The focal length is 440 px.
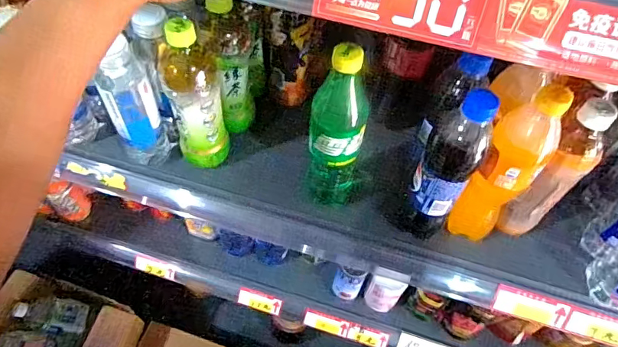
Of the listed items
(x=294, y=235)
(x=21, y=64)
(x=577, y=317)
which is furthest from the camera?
(x=294, y=235)

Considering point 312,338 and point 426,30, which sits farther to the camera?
point 312,338

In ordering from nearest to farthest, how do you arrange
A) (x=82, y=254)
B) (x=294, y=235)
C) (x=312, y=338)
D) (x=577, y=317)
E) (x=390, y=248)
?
(x=577, y=317), (x=390, y=248), (x=294, y=235), (x=82, y=254), (x=312, y=338)

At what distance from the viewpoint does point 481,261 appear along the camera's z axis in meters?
0.694

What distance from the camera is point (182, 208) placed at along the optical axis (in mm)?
873

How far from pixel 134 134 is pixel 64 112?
30.2 cm

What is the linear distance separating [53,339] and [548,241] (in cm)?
104.0

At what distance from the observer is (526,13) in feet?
0.860

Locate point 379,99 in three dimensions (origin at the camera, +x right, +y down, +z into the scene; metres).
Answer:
(0.106, -0.110, 0.655)

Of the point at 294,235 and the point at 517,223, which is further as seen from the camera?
the point at 294,235

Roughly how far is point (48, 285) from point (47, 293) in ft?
0.067

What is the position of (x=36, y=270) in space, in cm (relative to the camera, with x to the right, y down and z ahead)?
(-61.5, 21.8, 99.0)

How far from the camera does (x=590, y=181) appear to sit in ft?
1.991

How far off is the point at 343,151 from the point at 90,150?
1.336 ft

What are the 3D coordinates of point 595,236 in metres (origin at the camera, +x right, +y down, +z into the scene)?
(0.382, 0.084, 0.586)

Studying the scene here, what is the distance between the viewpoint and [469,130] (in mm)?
430

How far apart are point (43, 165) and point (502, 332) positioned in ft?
2.724

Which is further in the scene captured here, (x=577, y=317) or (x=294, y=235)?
(x=294, y=235)

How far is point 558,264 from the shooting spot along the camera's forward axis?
61.6 centimetres

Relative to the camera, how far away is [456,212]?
562 mm

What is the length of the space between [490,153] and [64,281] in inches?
39.06

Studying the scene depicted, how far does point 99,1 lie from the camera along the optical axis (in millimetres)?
264

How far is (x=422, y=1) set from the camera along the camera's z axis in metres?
0.270
